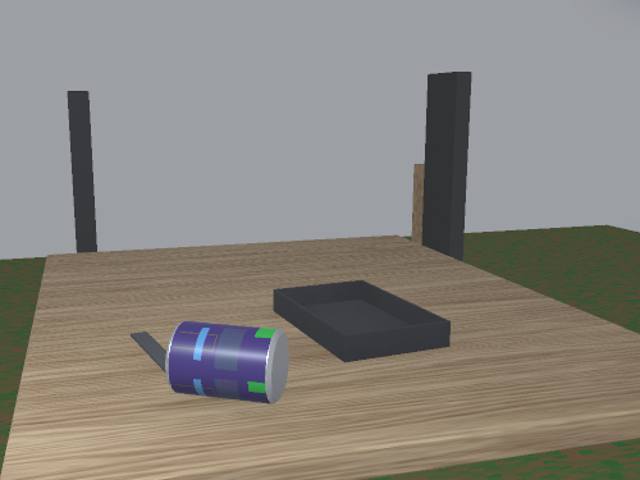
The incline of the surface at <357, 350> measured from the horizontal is 90 deg.
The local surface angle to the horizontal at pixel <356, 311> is 0 deg.
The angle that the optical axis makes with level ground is 11 deg.
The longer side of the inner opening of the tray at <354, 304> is 21.6 cm.
